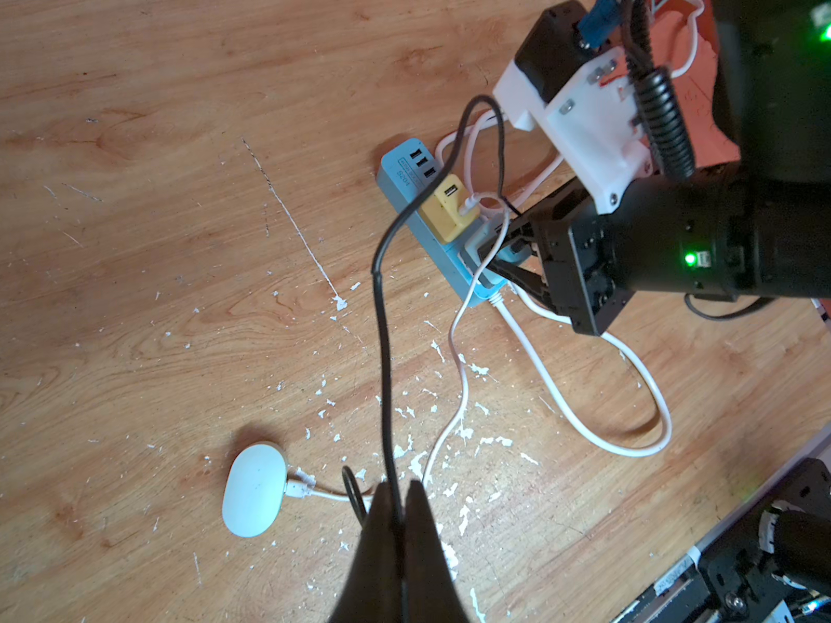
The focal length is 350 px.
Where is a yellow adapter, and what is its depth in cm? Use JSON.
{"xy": [439, 211], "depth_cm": 29.0}
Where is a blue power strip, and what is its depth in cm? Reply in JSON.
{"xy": [407, 172], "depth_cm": 32.9}
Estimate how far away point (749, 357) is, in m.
0.404
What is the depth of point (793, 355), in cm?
41.9
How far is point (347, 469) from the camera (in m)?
0.292
